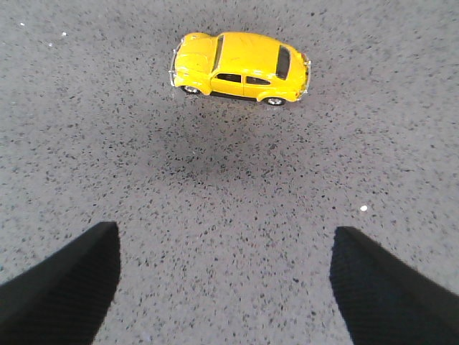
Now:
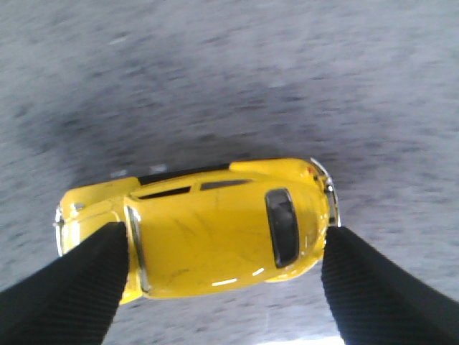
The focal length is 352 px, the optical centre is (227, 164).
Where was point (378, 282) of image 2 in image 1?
on the gripper
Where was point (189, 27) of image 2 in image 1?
out of view
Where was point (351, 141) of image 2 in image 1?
out of view
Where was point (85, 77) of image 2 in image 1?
out of view
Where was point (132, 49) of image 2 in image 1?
out of view
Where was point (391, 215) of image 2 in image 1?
out of view
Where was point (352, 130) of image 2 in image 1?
out of view
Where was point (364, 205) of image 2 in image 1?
out of view
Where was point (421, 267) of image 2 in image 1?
out of view
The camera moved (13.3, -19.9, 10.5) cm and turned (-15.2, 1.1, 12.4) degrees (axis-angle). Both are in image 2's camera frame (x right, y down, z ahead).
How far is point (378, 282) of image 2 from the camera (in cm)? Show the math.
Match in image 1: it moves with the camera, so can't triangulate
Estimated depth ≈ 8.1 cm
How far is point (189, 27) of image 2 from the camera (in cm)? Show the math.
Match in image 1: out of view, so can't triangulate
Estimated depth ≈ 14.7 cm
